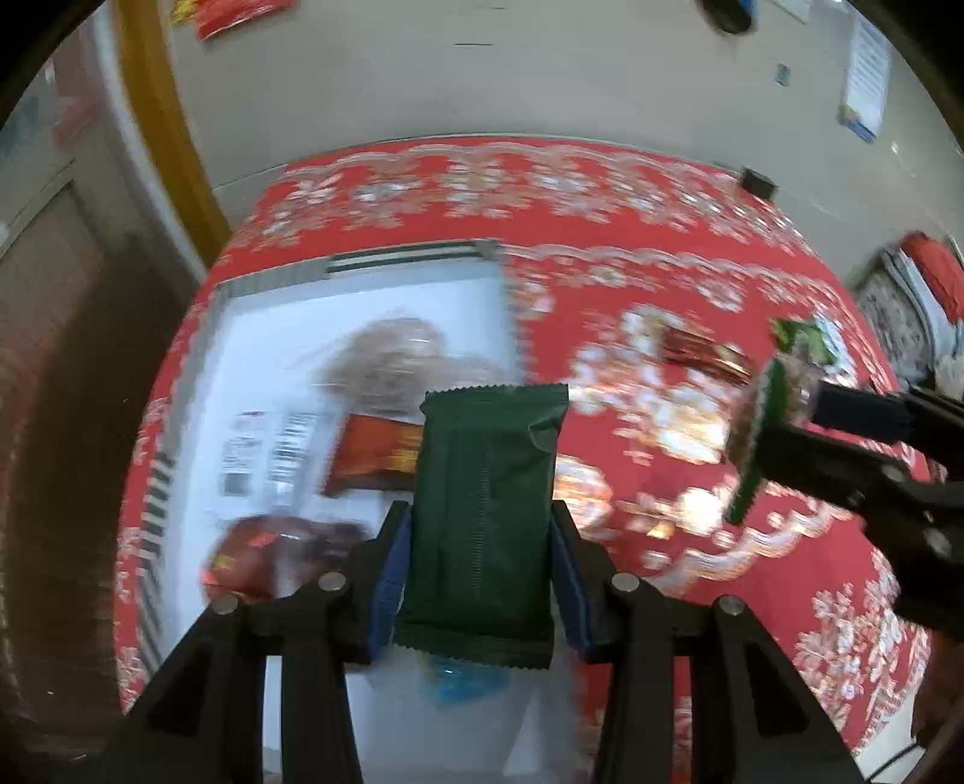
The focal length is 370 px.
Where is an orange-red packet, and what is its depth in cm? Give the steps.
Pixel: (377, 450)
Edges: (367, 488), (382, 417)
Span in pixels = sqrt((382 - 367)**2 + (488 - 417)**2) = 73 px
True span ~ 3.5 cm
Depth = focal length * true span / span in pixels = 370 * 3.5 / 73 = 17.7 cm
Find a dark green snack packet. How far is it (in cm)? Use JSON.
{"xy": [485, 519], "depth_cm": 10.9}
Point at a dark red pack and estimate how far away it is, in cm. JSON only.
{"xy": [272, 555], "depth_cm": 13.5}
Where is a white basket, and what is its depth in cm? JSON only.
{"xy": [362, 284], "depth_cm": 25.5}
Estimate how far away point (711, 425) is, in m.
0.213
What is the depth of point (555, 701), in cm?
13.8
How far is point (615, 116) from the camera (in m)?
0.420
